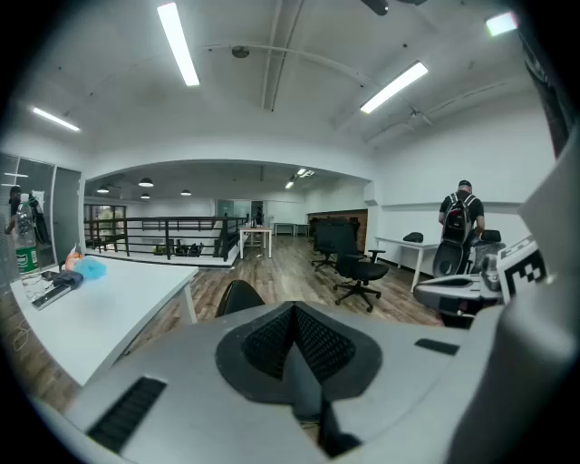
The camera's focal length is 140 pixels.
(1) What is the depth value of the spot at (327, 126)? Use m. Round it.
Solution: About 2.8 m.
(2) what depth is the spot at (188, 144) at
Use m. Round it.
Solution: It's 2.2 m away.
(3) Depth estimate for the spot at (207, 268), please. Use m. Round it.
Solution: It's 2.4 m away.
